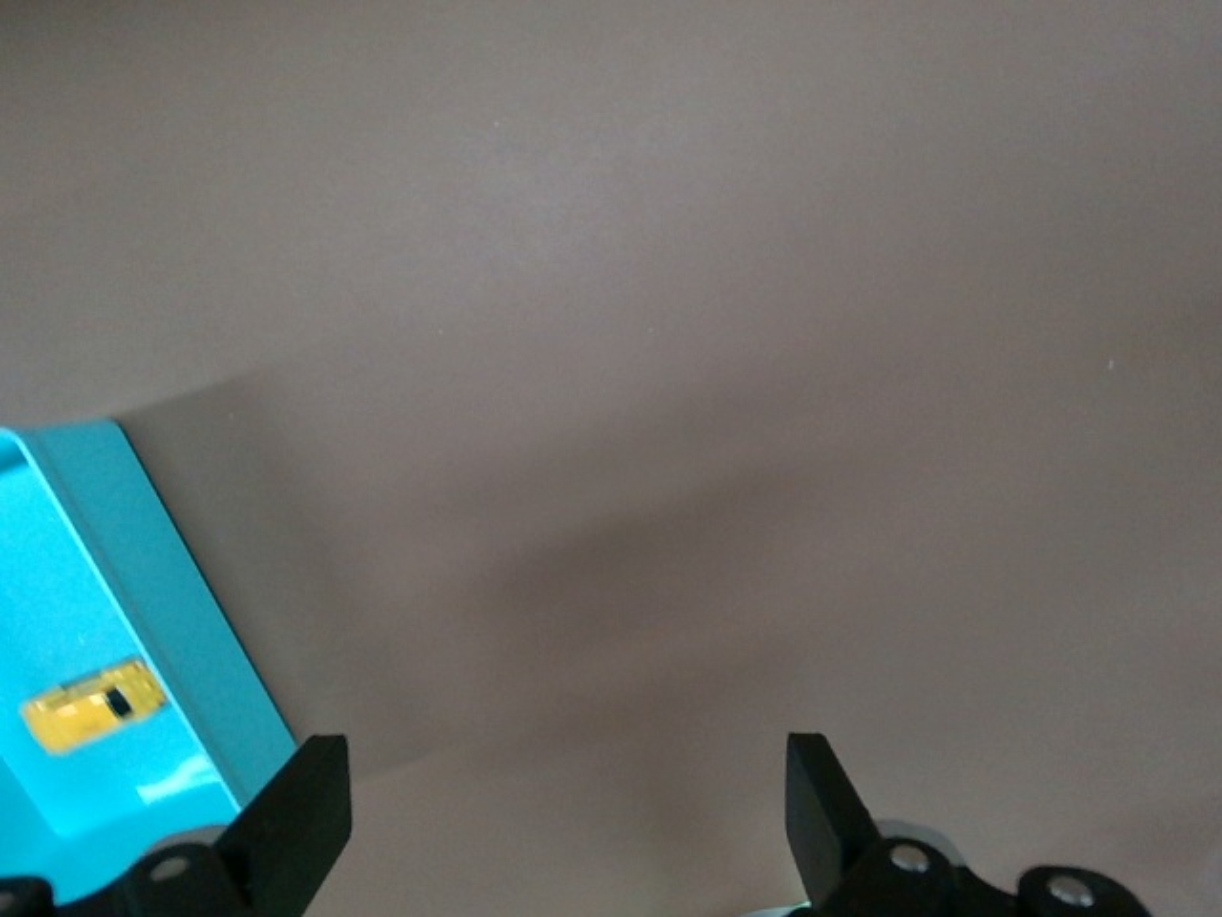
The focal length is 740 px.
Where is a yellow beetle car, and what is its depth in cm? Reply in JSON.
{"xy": [96, 705], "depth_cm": 55.2}
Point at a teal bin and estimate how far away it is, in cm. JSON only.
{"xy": [205, 746], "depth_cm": 49.2}
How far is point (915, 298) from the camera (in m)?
0.54
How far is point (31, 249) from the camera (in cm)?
50.8
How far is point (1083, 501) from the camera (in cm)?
57.8
